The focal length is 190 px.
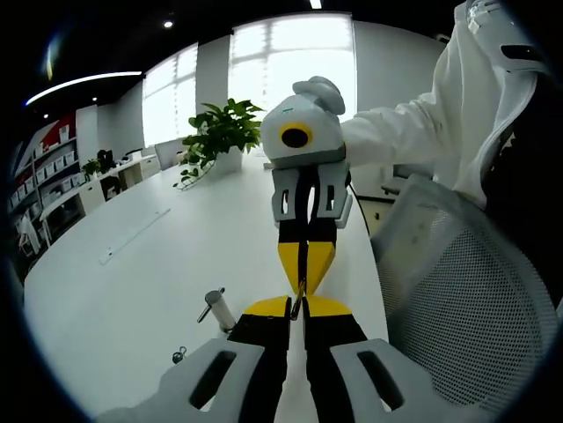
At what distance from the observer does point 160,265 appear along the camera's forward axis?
28.4cm

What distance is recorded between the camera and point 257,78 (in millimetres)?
2010

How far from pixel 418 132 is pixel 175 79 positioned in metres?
3.75

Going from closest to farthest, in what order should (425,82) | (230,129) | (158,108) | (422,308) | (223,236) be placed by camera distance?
(422,308)
(223,236)
(230,129)
(425,82)
(158,108)

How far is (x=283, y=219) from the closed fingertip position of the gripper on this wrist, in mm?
82

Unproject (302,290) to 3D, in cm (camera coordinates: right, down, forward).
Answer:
(0.7, 6.2, 14.5)

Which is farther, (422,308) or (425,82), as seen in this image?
(425,82)

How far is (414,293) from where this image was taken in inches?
9.35

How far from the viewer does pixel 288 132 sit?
144 mm

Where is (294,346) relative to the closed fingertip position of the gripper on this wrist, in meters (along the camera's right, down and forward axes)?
(-0.003, 0.095, 0.063)

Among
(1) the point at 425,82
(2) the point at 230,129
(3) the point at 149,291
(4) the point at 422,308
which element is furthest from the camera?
(1) the point at 425,82

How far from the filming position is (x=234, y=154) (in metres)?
0.79

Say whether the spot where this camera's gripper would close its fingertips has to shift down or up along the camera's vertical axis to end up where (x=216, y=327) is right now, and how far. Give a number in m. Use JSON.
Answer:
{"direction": "down", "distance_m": 0.087}

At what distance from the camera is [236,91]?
6.997 ft

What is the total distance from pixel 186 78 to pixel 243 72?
116.3 cm

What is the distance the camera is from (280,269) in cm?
29.9

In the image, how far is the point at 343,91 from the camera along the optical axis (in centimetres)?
191.5

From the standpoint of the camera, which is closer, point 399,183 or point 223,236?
point 223,236

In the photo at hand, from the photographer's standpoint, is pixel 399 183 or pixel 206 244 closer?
pixel 206 244

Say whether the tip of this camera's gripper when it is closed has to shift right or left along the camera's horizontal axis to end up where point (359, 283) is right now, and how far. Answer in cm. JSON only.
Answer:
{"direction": "right", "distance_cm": 9.9}

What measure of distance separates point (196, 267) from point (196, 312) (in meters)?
0.10

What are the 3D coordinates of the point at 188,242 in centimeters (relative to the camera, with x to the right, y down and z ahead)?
(-22.6, 5.9, 35.4)

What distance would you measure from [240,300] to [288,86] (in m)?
2.53

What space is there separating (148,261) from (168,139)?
11.514 feet

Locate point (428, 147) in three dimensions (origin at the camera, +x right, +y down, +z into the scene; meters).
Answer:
(0.244, -0.122, 0.254)

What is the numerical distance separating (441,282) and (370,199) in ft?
7.86

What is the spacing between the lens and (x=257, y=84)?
6.725ft
